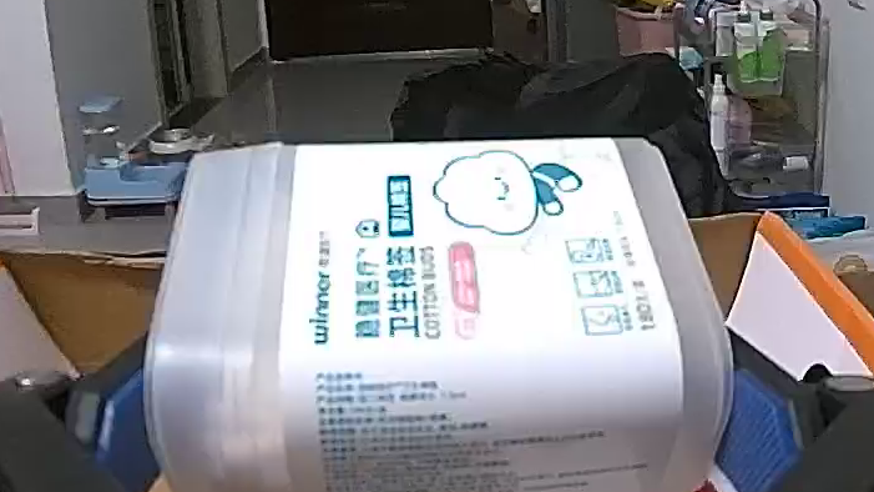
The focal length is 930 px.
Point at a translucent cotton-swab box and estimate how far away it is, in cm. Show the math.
Pixel: (444, 322)
Edge pixels: (153, 344), (725, 328)
Size in the image = √((725 − 153)² + (344 − 328)²) = 572 px
Real size ≈ 7.4 cm
Distance from the camera = focal length × real size ÷ size in the image = 930 × 7.4 ÷ 572 = 12.0 cm
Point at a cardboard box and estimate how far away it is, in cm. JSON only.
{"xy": [45, 312], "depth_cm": 36.5}
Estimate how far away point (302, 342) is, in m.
0.112
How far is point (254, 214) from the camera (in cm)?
12.9
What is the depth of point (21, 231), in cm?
253.2
